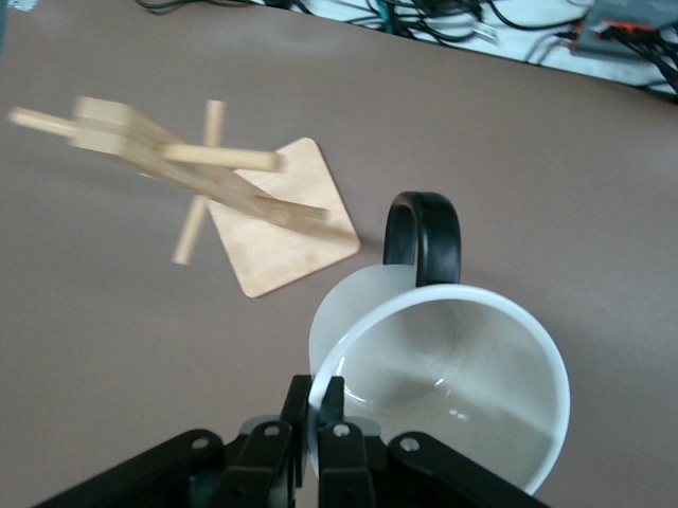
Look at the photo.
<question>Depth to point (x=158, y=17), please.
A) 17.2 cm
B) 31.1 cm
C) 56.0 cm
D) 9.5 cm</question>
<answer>C) 56.0 cm</answer>
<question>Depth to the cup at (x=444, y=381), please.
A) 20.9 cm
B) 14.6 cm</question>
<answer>A) 20.9 cm</answer>
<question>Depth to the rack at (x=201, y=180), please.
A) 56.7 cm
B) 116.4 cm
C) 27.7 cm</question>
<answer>C) 27.7 cm</answer>
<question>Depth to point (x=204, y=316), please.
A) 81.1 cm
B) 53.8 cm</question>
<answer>B) 53.8 cm</answer>
